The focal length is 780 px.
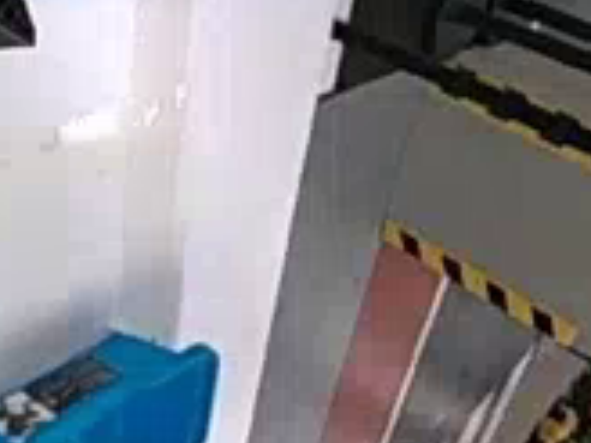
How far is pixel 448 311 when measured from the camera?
4.15 m

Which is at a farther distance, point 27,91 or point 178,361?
point 178,361

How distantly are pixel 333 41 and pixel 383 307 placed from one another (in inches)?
62.76

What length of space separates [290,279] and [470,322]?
93.52 inches

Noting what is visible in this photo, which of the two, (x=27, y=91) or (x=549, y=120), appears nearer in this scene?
(x=27, y=91)

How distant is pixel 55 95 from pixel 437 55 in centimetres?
225.4

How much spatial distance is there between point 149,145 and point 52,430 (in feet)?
0.63

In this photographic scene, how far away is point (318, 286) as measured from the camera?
275.7 cm

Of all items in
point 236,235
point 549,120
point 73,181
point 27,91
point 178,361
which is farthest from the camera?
point 549,120

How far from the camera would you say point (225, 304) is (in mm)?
708

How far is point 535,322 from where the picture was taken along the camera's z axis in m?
2.68

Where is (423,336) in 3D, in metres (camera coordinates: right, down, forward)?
(0.675, 0.612, 4.071)

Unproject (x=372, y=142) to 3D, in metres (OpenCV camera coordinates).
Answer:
(0.254, -0.256, 2.559)

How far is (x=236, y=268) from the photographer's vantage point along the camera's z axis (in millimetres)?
694

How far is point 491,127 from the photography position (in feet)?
8.41

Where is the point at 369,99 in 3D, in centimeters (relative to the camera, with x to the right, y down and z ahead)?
(22.6, -37.0, 239.2)

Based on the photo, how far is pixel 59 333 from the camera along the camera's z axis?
544 millimetres

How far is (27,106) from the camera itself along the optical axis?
1.421ft

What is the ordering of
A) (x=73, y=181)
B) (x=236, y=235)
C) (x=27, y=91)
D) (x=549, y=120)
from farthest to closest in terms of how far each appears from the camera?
(x=549, y=120)
(x=236, y=235)
(x=73, y=181)
(x=27, y=91)

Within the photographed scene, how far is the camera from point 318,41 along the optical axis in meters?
0.63

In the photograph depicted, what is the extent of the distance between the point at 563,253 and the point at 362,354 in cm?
120.6

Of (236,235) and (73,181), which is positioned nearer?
(73,181)

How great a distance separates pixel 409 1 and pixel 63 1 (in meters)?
2.03
